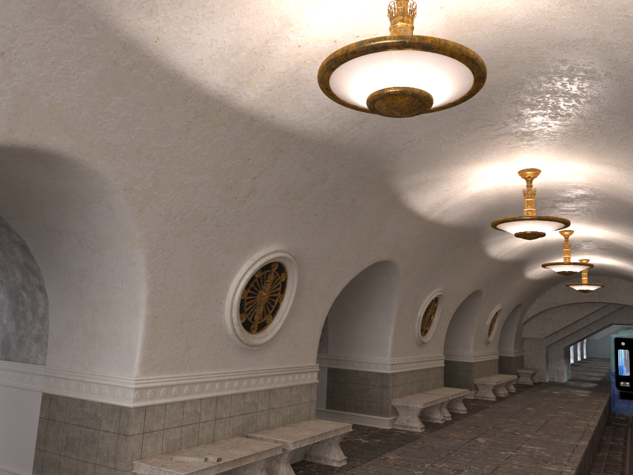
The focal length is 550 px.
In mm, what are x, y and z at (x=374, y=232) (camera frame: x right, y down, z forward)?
(819, -66, 7809)

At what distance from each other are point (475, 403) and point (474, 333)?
2.06 meters

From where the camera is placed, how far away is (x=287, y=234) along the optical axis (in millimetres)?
6303

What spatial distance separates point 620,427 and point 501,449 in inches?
471

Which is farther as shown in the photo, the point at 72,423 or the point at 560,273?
the point at 560,273

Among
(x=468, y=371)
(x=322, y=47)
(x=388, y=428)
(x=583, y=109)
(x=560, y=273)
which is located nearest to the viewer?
(x=322, y=47)

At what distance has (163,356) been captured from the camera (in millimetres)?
5213

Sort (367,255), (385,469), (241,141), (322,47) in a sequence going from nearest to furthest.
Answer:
(322,47), (241,141), (385,469), (367,255)

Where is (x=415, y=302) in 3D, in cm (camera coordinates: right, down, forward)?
(193, 126, 1069)

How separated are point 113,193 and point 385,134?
112 inches

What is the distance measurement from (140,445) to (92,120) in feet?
9.57

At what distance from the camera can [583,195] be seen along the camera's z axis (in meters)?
8.50

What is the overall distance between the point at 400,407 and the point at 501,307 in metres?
8.00

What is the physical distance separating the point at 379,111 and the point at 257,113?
1.55 metres

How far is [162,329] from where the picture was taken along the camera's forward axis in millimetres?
5177

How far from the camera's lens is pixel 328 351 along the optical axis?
1071cm

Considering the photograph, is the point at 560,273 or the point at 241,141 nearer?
the point at 241,141

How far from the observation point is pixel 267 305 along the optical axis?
6.89 meters

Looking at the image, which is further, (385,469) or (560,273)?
(560,273)

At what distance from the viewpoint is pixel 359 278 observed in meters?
9.90

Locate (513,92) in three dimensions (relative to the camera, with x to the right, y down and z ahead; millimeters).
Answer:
(1837, -1349, 5121)

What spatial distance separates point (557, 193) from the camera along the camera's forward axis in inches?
341

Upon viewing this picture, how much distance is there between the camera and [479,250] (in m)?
11.5
